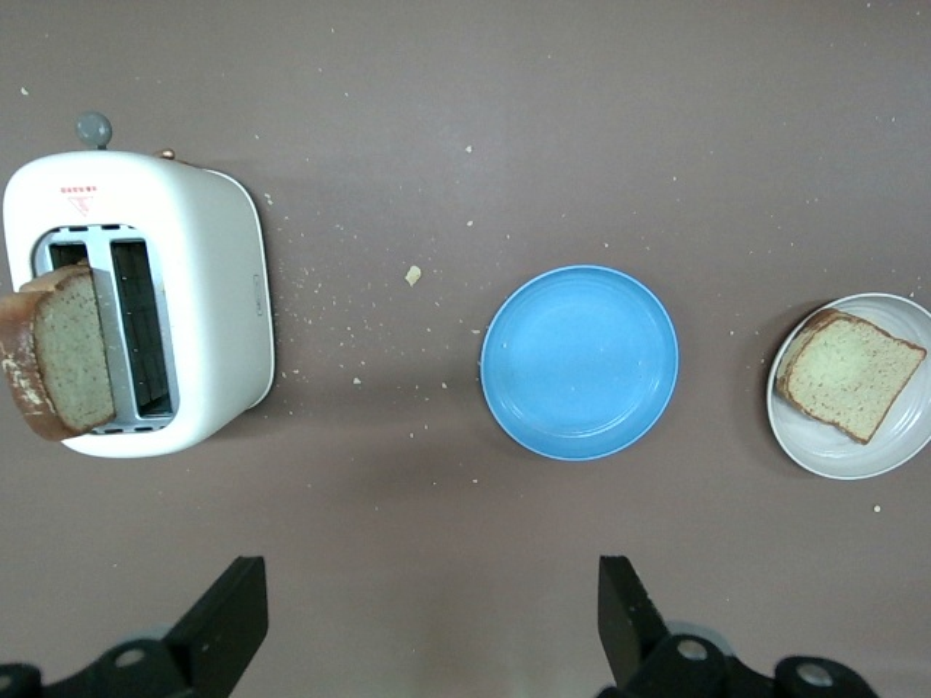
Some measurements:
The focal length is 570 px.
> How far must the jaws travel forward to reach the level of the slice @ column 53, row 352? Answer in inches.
Around 7.3 in
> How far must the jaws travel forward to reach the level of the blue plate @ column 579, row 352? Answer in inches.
Around 16.5 in
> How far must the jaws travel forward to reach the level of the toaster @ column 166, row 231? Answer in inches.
Around 9.4 in
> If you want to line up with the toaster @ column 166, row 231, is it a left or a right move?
Left
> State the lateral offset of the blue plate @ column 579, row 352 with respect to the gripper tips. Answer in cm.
Right 12.2 cm
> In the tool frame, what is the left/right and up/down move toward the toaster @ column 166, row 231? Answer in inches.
Left 8.0 in, up 5.1 in
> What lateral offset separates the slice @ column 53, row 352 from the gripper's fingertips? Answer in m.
Left 0.249 m
